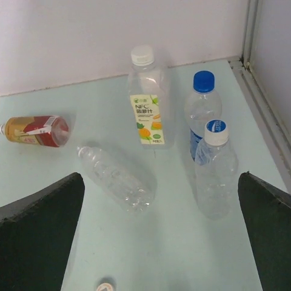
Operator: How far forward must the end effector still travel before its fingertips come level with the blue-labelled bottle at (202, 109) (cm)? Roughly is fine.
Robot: Around 20 cm forward.
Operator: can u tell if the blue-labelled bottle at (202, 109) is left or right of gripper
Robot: For the blue-labelled bottle at (202, 109), it's right.
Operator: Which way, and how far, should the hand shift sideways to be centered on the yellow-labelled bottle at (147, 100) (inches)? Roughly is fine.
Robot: From here, 1 in to the left.
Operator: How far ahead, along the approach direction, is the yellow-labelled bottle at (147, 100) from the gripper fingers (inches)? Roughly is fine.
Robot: 11 in from the fingertips.
